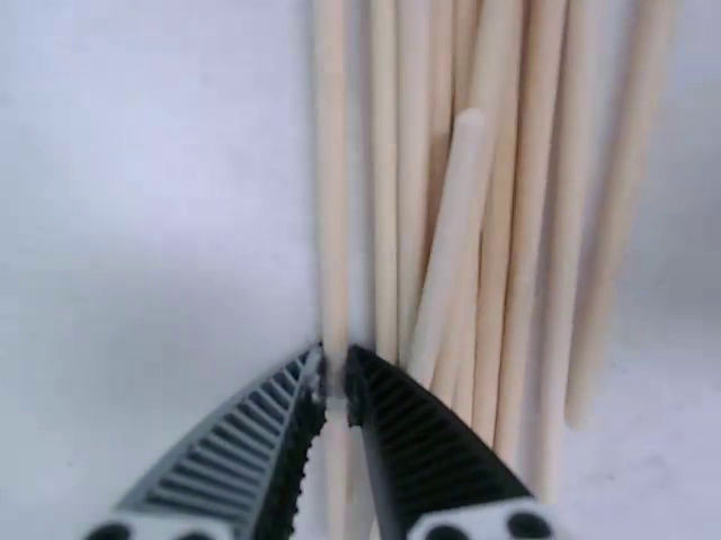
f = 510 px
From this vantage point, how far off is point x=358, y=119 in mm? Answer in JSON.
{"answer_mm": 103}
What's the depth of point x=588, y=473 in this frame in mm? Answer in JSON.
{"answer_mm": 141}
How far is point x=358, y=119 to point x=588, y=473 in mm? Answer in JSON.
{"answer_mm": 114}
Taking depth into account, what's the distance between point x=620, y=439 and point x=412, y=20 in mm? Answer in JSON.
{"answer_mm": 117}
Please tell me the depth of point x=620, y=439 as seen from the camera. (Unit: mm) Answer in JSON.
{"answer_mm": 136}
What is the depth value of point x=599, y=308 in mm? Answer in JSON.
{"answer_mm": 118}
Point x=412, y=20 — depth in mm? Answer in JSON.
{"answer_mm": 93}
